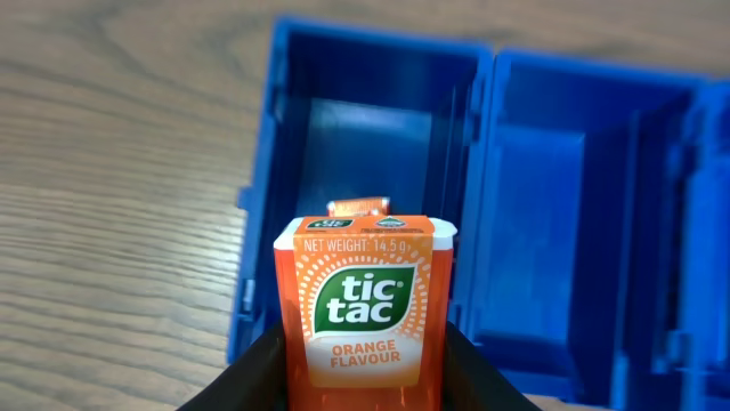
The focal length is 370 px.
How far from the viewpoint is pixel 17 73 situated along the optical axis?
23.8 centimetres

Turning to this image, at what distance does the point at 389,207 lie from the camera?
23.6 cm

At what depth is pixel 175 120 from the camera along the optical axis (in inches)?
9.45

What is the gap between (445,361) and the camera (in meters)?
0.076

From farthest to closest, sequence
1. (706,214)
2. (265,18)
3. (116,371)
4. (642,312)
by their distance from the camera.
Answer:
(265,18) > (116,371) > (642,312) > (706,214)

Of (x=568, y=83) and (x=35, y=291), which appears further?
(x=35, y=291)

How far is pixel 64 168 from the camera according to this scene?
0.768ft

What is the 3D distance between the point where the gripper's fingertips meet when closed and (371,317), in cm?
2.4

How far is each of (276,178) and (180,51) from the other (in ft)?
0.465

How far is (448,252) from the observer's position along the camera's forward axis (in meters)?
0.077

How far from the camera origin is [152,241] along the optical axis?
23.2 cm

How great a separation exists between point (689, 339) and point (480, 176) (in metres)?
0.113

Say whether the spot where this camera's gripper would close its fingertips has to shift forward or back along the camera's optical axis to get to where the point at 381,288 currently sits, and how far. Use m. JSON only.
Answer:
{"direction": "back", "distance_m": 0.021}

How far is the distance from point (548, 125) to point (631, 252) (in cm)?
8.9

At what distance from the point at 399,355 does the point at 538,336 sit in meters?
0.195

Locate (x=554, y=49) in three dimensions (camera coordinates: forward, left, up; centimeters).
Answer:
(25.8, -14.0, 11.0)

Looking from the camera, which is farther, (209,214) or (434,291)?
(209,214)

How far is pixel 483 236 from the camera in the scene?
0.158 metres

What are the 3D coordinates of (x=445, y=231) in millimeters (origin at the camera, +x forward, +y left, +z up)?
(79, -19, -5)

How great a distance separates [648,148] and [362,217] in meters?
0.189

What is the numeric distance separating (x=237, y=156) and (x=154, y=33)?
0.333ft

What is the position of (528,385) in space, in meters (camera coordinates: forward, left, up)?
(0.205, -0.096, -0.100)

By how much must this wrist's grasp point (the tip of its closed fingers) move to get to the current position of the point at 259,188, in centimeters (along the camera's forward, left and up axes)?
(5.8, 4.1, 4.3)

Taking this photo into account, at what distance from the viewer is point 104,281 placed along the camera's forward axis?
0.229 m

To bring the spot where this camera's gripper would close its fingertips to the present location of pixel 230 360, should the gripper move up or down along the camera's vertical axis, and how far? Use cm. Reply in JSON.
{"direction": "down", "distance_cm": 2.7}

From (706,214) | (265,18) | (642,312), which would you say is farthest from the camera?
(265,18)

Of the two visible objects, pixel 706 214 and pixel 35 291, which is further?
pixel 35 291
